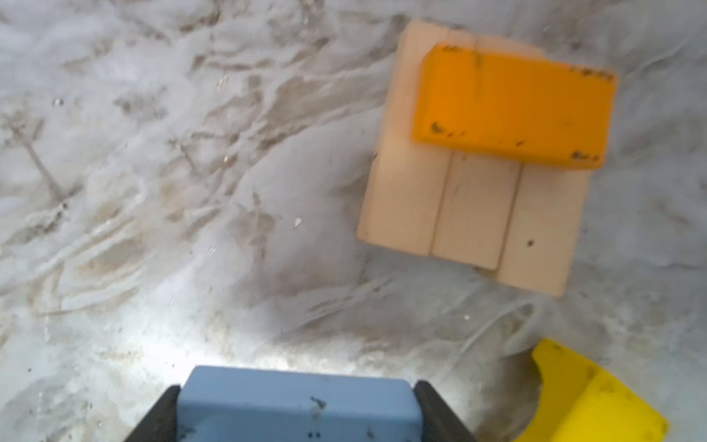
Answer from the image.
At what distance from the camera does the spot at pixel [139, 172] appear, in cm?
about 12.3 centimeters

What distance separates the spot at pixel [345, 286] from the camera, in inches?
about 5.5 inches

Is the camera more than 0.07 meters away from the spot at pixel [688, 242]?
yes

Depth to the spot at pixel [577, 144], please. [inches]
about 4.7 inches

